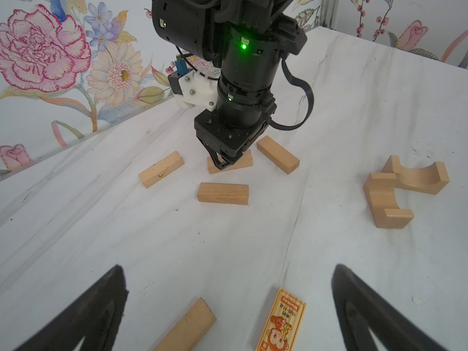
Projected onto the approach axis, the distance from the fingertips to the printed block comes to 6 cm.
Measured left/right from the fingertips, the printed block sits 5 cm right.
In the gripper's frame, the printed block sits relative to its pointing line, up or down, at 14 cm down.
